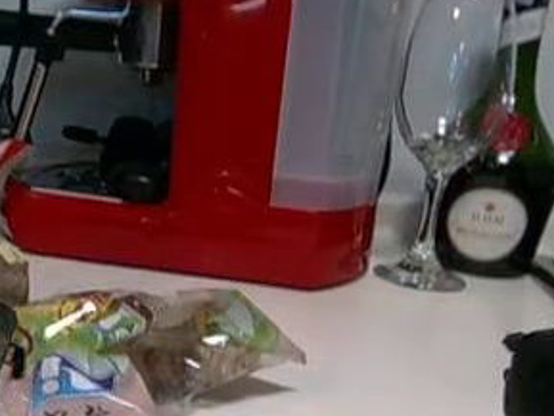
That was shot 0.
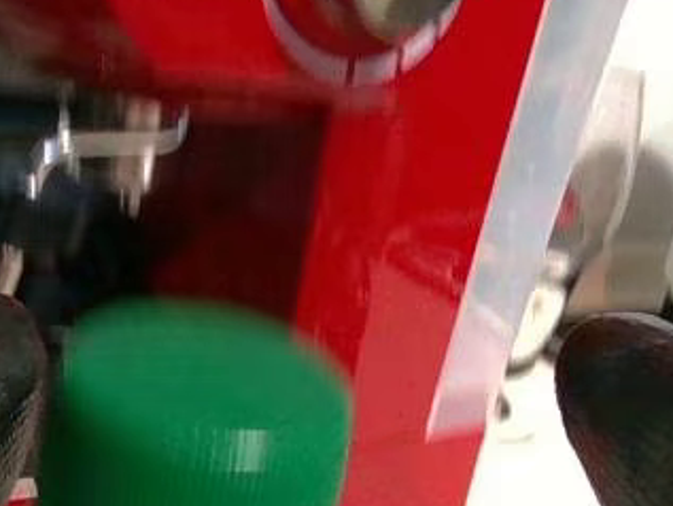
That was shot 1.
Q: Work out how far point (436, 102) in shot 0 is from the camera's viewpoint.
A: approx. 569 mm
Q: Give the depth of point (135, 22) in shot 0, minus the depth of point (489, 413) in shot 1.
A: 172 mm
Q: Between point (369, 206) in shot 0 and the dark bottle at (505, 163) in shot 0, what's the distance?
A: approx. 113 mm
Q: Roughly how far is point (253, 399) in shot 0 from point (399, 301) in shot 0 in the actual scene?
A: approx. 222 mm
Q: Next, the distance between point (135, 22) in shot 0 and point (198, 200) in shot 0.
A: approx. 141 mm
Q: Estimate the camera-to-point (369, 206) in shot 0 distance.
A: approx. 533 mm
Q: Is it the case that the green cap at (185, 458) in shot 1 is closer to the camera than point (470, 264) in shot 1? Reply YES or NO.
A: YES
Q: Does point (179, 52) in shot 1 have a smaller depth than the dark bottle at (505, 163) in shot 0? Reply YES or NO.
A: YES
